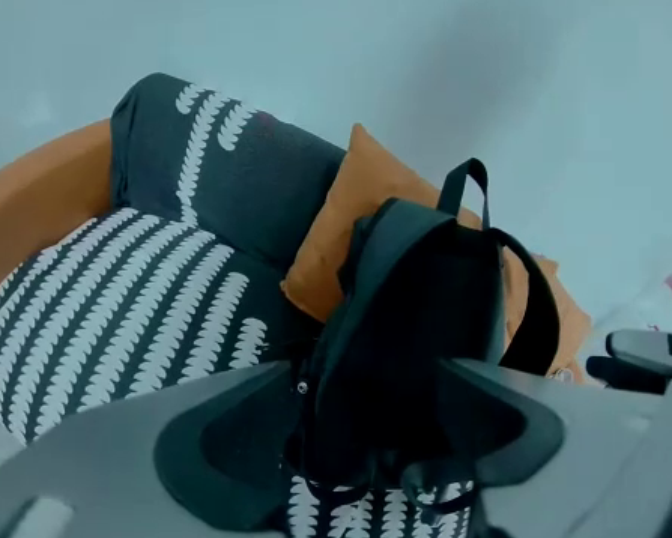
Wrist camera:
The z-distance from the camera to the point at (241,126) is 16.0 inches.
The z-distance from the camera to the point at (230,68) is 14.6 inches.
The z-distance from the camera to the point at (323,244) is 15.8 inches.
The z-distance from the camera to the point at (221,145) is 16.5 inches.
The z-distance from the camera to the point at (337,50) is 13.0 inches.
